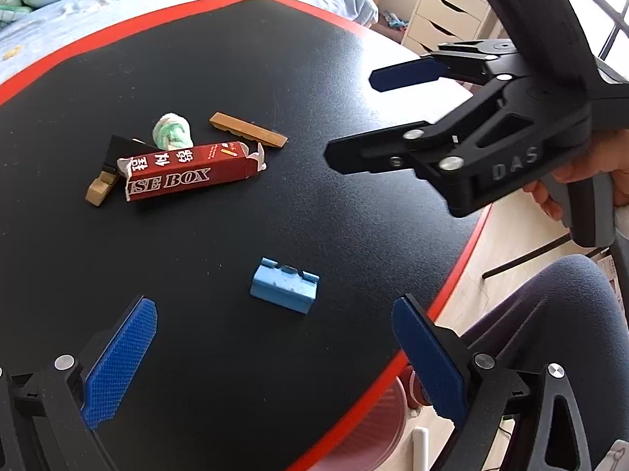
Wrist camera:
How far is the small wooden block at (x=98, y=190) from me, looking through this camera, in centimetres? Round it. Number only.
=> 16
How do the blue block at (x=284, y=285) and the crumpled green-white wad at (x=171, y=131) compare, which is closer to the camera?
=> blue block
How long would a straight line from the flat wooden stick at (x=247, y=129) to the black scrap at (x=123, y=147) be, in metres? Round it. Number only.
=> 0.09
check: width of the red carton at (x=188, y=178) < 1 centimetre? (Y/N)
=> N
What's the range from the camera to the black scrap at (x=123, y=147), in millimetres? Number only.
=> 165
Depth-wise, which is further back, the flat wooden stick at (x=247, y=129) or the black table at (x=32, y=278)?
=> flat wooden stick
